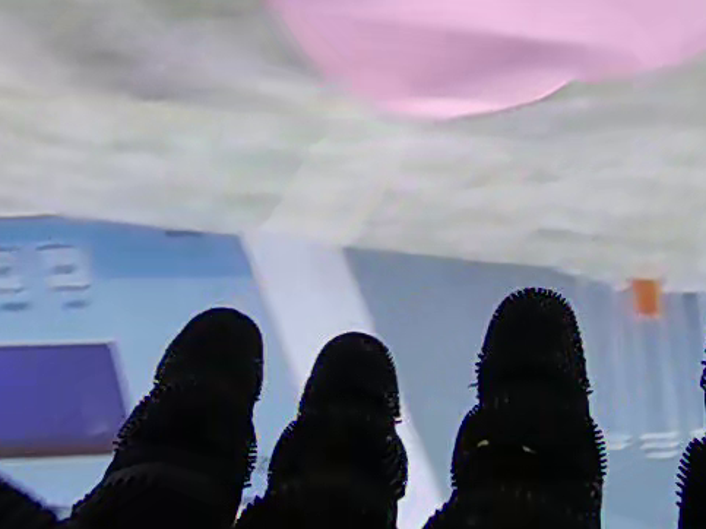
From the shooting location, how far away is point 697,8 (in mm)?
152

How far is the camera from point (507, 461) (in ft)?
0.399

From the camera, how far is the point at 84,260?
0.495m

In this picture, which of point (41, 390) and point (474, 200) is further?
point (41, 390)

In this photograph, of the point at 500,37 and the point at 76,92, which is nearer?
the point at 500,37

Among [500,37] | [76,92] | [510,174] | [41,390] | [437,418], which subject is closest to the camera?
[500,37]

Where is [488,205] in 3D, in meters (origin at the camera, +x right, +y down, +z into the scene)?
(0.053, -0.024, 0.317)

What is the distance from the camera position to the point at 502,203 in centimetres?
31.2

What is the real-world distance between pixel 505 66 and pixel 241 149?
10.5 cm

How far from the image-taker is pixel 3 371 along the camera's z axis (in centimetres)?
47.0

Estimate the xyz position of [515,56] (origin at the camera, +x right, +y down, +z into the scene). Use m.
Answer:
(0.036, -0.046, 0.175)

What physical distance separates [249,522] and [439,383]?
1.370 feet

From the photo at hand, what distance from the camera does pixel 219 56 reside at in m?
0.191

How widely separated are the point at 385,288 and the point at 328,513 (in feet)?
1.365

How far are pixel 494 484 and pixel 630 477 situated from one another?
0.478 meters

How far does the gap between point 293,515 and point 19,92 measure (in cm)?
15.7

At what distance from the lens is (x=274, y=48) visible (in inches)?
7.30

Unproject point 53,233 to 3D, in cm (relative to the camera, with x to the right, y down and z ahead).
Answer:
(-18.9, -2.0, 49.2)

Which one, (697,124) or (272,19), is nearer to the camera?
(272,19)

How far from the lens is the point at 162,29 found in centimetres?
17.9

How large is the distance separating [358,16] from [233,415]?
0.272ft

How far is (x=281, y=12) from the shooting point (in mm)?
167

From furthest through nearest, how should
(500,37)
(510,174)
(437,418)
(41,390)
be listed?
(437,418) → (41,390) → (510,174) → (500,37)
